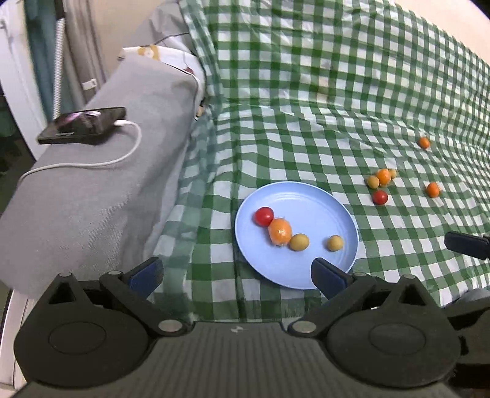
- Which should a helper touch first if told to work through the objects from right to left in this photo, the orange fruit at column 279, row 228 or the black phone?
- The orange fruit.
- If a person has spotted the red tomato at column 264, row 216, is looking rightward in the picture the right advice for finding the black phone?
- No.
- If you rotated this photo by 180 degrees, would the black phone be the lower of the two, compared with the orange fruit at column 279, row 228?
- Yes.
